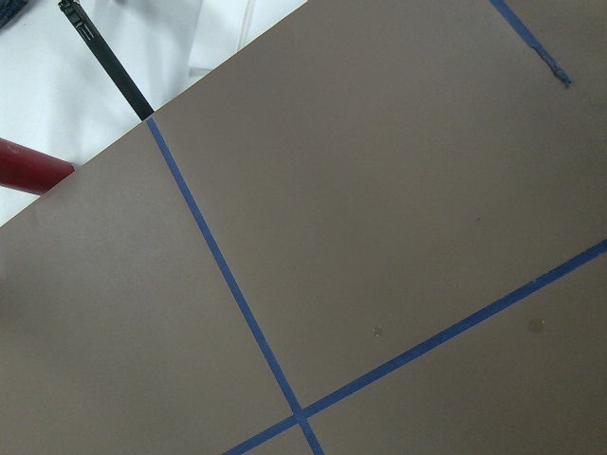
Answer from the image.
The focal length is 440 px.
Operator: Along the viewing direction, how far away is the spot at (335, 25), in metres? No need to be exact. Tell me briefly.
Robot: The spot at (335, 25) sits 0.50 m from the camera.
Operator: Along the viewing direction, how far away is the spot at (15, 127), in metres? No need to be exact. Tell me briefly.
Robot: The spot at (15, 127) sits 0.75 m from the camera.
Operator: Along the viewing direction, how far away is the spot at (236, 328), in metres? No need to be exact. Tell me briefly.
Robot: The spot at (236, 328) sits 0.49 m from the camera.
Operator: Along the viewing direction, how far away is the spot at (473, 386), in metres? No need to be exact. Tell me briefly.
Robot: The spot at (473, 386) sits 0.42 m from the camera.
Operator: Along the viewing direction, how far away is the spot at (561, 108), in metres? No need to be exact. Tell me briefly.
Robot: The spot at (561, 108) sits 0.43 m from the camera.
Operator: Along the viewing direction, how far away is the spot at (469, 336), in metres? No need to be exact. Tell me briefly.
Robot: The spot at (469, 336) sits 0.43 m from the camera.
